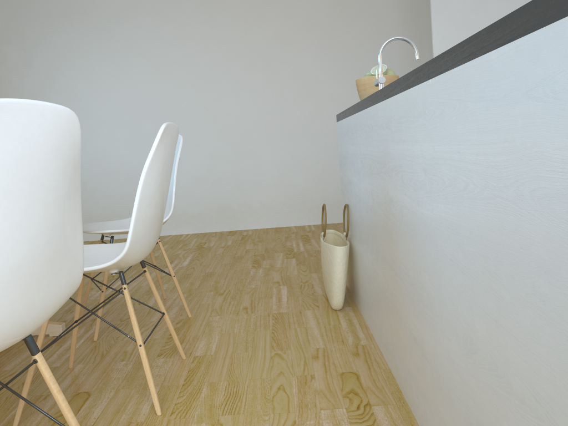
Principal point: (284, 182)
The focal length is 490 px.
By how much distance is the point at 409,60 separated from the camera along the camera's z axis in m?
4.89

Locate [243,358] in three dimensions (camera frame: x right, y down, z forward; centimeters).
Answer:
(-16, 67, 187)

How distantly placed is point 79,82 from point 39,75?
0.40 meters

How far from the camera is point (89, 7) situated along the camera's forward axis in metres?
4.81

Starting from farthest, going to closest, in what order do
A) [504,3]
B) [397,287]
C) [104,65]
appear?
[104,65] > [504,3] > [397,287]

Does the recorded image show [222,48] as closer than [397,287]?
No

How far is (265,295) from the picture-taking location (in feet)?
8.73

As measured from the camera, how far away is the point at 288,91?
4.89m

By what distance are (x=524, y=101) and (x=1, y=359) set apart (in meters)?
2.20

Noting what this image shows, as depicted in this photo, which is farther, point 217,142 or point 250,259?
point 217,142

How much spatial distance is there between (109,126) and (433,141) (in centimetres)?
438

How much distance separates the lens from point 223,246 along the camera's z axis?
13.7ft

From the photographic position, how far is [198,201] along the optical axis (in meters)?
4.95

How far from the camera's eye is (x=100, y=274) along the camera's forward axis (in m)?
3.44

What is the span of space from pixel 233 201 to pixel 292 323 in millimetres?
2829

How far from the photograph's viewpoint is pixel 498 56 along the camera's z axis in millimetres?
723

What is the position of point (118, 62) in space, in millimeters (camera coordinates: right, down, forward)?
(-1629, -1181, 4845)

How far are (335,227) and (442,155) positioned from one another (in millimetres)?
3776

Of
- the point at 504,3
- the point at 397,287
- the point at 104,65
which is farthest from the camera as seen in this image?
the point at 104,65

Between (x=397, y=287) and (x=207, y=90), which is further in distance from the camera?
(x=207, y=90)

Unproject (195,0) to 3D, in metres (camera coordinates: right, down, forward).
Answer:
(-0.87, -1.78, 4.82)

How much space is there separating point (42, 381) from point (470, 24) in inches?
133

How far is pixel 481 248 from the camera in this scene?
84 cm
